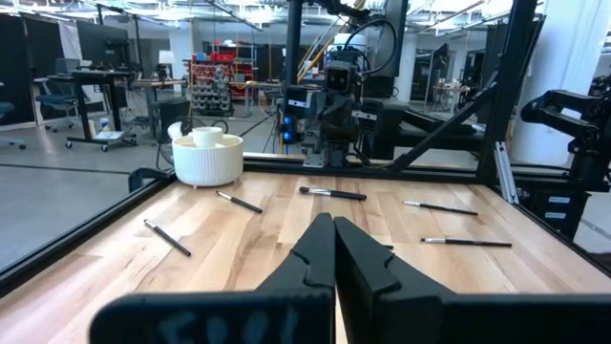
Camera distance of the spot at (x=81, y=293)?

Around 0.29 m

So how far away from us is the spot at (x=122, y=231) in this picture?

Around 0.38 m

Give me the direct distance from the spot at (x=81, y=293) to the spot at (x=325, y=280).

Around 0.33 m

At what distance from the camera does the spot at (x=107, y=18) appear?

Around 3.57 m

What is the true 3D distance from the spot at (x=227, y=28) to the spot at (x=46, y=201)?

Around 2.81 m

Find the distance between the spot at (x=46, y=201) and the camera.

Around 2.05 m

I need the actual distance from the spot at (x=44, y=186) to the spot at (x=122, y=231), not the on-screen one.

Around 2.50 m

